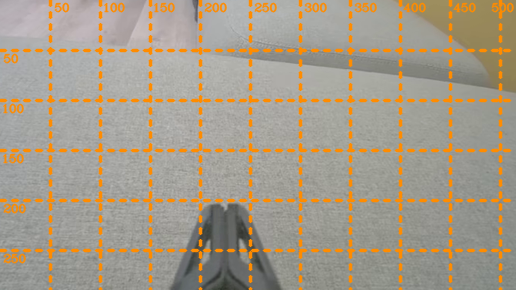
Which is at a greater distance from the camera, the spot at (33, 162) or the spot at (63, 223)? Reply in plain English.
Of the spot at (33, 162) and the spot at (63, 223), the more remote from the camera is the spot at (33, 162).
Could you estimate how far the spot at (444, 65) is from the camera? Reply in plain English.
The spot at (444, 65) sits 76.0 cm from the camera.
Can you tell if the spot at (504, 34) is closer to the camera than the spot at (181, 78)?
No.
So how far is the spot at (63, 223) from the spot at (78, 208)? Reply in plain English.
The real-world distance between the spot at (63, 223) and the spot at (78, 208) is approximately 1.3 cm.
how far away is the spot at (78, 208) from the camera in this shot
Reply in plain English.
The spot at (78, 208) sits 20.8 cm from the camera.
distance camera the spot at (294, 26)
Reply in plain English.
Relative to the camera, the spot at (294, 26) sits at a depth of 72.6 cm.
